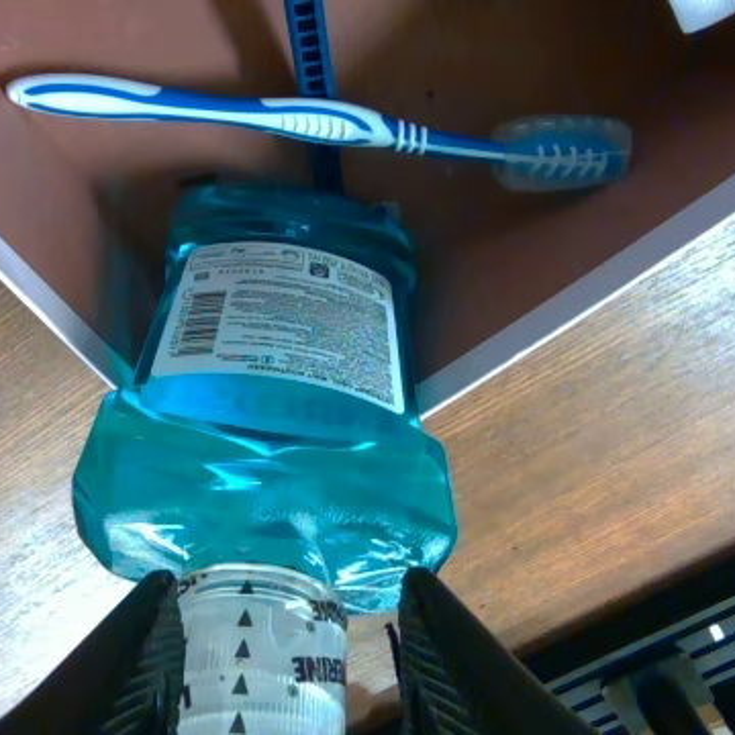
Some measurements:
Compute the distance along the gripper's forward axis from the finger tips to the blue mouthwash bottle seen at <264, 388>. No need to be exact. About 5 centimetres.
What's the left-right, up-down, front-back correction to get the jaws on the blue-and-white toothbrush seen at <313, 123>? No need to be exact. I'd say 1 centimetre to the right, 5 centimetres up and 14 centimetres forward.
